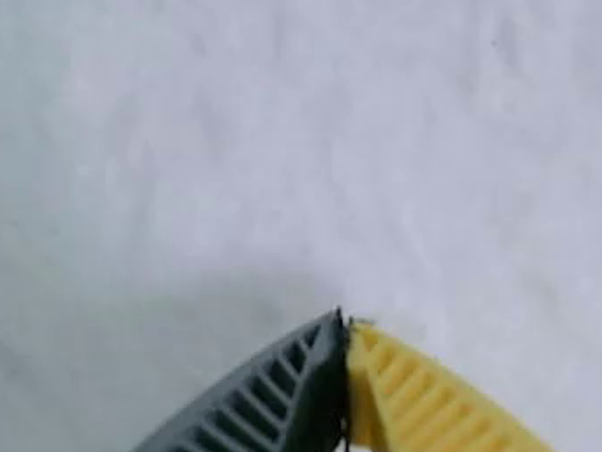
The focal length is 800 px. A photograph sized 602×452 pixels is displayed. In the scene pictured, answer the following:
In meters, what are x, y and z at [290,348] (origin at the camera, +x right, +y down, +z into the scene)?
(-0.002, 0.018, 0.121)

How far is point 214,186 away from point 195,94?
1.8cm

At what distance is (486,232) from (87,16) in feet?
0.283

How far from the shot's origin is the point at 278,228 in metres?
0.148

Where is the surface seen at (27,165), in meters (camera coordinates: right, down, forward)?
(-0.051, -0.011, 0.157)

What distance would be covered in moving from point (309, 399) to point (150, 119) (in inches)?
2.71

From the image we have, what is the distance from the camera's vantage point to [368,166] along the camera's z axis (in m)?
0.147

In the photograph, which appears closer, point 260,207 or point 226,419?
point 226,419

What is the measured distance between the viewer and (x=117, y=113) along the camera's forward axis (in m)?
0.155

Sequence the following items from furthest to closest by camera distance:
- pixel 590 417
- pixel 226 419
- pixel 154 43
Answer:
pixel 154 43
pixel 590 417
pixel 226 419

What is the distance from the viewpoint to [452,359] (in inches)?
5.55

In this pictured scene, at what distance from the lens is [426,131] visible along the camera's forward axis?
0.146 m

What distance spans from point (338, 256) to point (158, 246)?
33mm

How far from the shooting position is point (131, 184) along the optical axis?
6.03 inches

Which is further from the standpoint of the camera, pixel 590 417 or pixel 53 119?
pixel 53 119

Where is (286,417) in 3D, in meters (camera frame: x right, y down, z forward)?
(-0.002, 0.025, 0.104)

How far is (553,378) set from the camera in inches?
5.42

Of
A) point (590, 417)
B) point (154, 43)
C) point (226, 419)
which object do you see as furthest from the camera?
point (154, 43)

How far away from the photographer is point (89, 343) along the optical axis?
0.494 feet

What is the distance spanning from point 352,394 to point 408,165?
4.7cm

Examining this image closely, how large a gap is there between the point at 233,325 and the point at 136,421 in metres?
0.024

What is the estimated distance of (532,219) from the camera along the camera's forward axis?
14.1 centimetres

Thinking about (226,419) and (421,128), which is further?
(421,128)
